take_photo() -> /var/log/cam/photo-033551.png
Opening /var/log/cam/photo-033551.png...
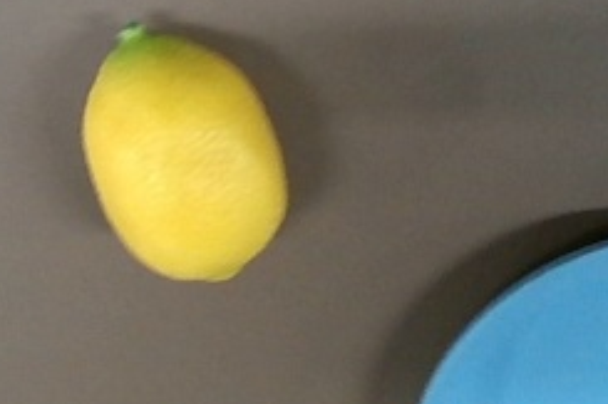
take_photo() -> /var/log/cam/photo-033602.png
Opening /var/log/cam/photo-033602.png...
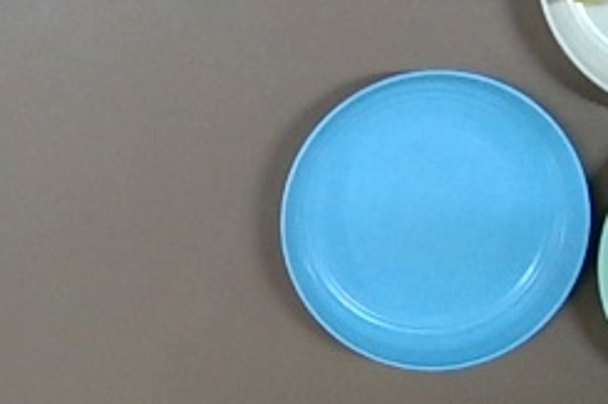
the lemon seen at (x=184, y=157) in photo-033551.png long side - 4 inches
